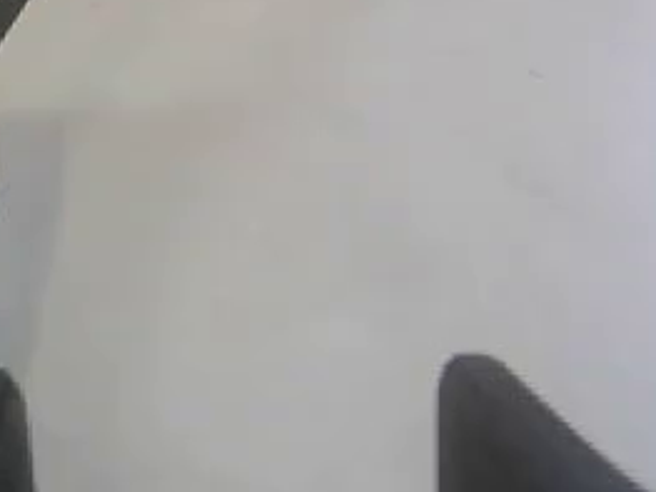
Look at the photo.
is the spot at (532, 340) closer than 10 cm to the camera no
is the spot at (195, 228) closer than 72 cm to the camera yes
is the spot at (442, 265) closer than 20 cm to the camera no
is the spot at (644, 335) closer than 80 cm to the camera yes
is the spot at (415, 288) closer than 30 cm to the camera no
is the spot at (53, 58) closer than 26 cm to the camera no
